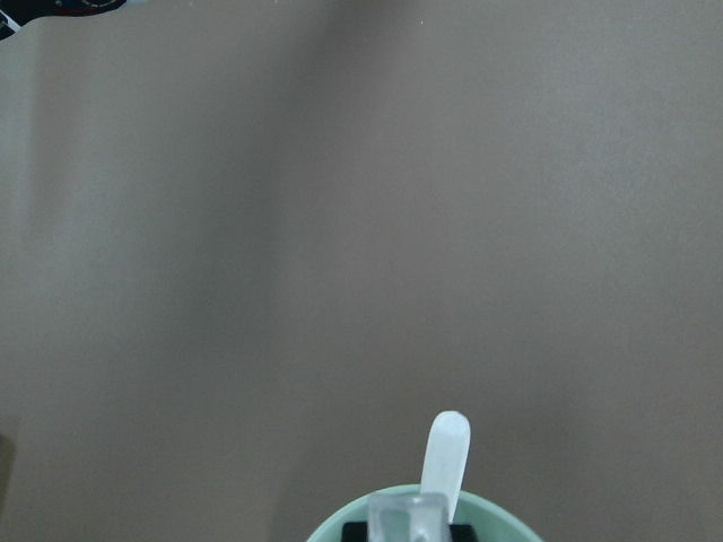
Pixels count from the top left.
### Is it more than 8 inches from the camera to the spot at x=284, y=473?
yes

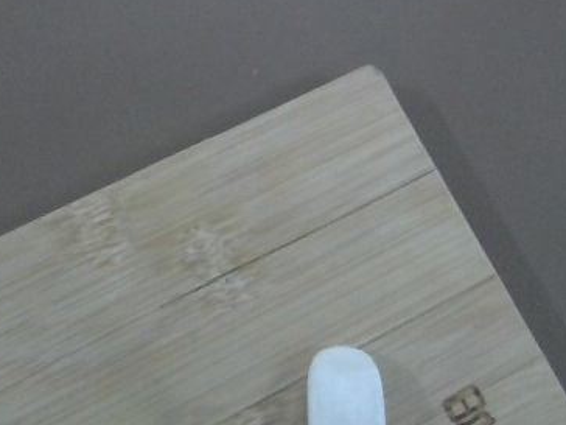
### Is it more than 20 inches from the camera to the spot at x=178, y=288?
no

